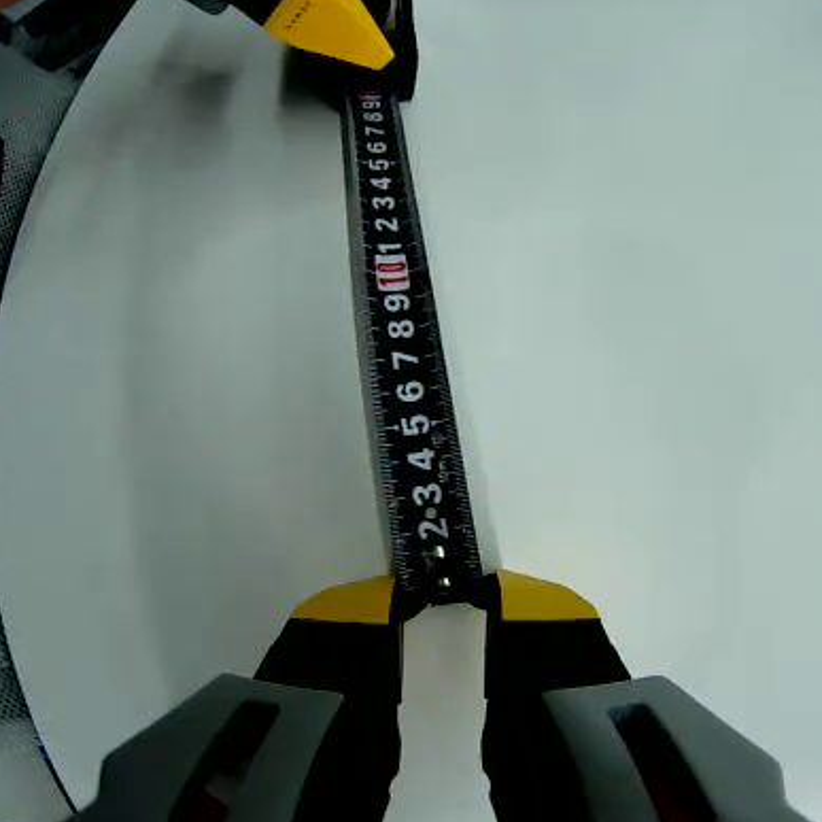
The tape measure at pixel 419,459 has a width of 2.3 centimetres.
Looking through the camera, the tape measure at pixel 419,459 is about 11.4 centimetres away.
